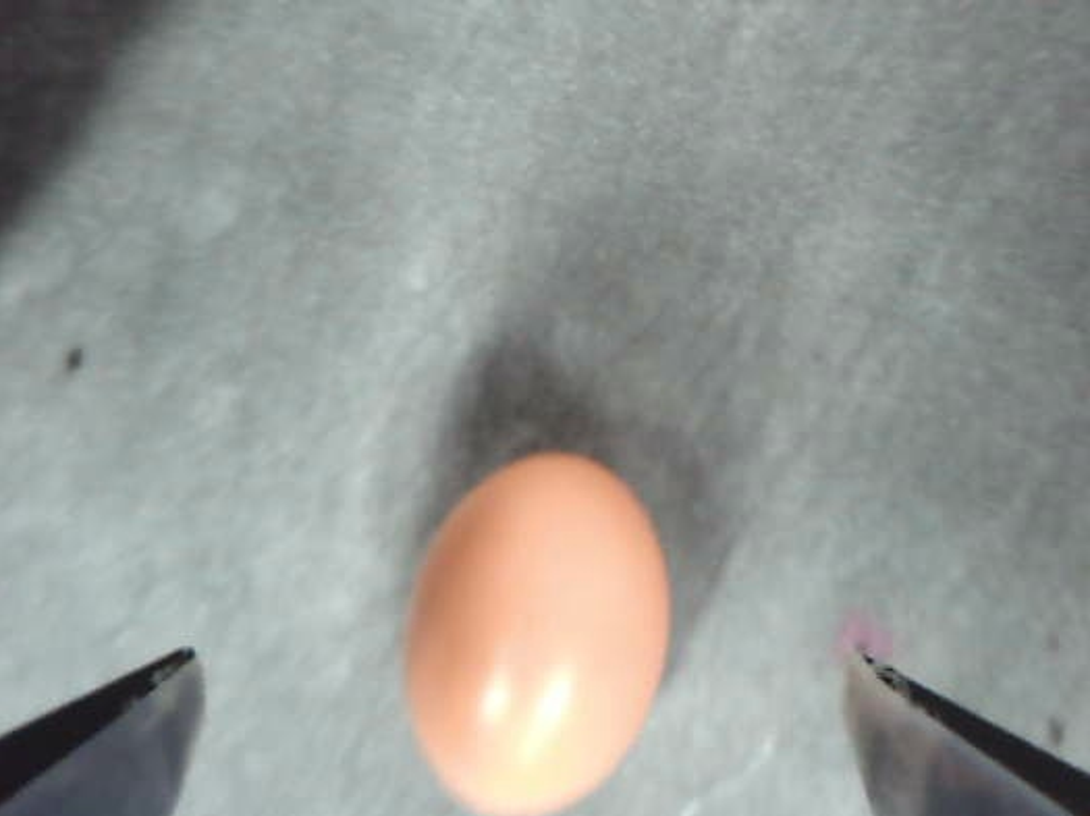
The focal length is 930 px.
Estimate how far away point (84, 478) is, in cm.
18.7
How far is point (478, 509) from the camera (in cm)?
15.3
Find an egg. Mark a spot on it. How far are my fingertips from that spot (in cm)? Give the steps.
Where the fingertips would meet: pixel (543, 675), depth ≈ 13.4 cm
Egg: pixel (540, 632), depth ≈ 14.5 cm
Forward = object depth - fingertip depth = 14.5 - 13.4 = 1.1 cm
Right of the fingertips ≈ 0.0 cm
Down from the fingertips ≈ -0.5 cm
Distance = sqrt(forward^2 + right^2 + down^2) = sqrt(1.1^2 + 0.0^2 + (-0.5)^2) = 1.2 cm
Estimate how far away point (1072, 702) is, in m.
0.17
